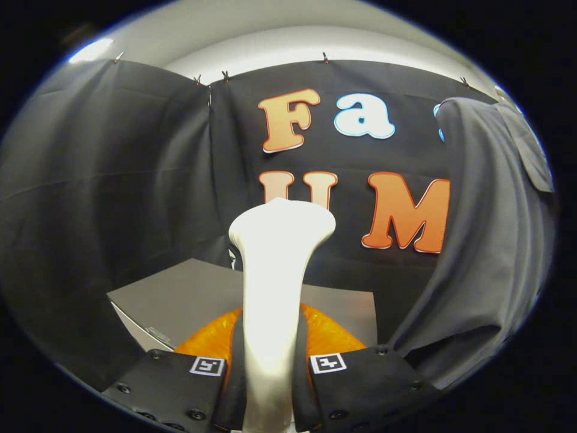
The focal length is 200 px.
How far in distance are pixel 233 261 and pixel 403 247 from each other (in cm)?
86.0

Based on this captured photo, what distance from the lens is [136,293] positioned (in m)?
0.312

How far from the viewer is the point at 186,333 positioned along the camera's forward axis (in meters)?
0.239

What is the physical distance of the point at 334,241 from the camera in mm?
759

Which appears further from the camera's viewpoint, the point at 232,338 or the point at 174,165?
the point at 174,165

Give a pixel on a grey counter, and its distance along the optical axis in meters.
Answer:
(180, 295), 0.345 meters

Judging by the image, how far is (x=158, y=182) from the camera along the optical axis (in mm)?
685

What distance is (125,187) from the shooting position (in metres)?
0.542

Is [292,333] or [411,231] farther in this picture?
[411,231]

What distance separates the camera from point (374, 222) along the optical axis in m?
0.688

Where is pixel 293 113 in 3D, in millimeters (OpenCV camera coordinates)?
(33, -539, 786)

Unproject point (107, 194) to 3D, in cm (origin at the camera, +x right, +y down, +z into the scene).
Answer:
(-62.5, -10.0, 46.6)

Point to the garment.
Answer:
(487, 240)

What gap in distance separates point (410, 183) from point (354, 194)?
23.3cm

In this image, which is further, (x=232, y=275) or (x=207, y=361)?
(x=232, y=275)

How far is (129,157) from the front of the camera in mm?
537

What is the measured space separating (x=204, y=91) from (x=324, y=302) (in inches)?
49.45

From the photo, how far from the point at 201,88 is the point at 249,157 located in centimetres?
59.9

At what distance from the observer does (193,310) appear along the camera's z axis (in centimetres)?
30.5
